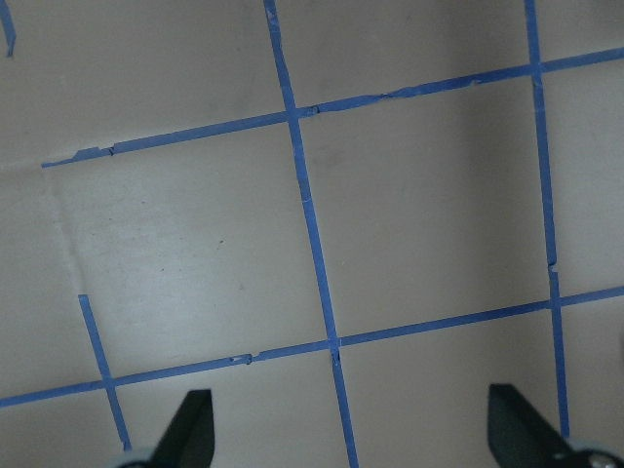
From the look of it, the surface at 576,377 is 49.8cm from the camera.
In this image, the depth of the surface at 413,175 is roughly 45.3cm.
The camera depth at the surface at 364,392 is 49.7cm.
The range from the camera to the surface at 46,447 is 50.5cm.
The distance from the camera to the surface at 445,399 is 50.0cm.
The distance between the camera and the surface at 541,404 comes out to 50.4cm.
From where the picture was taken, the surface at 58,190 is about 45.1cm away.
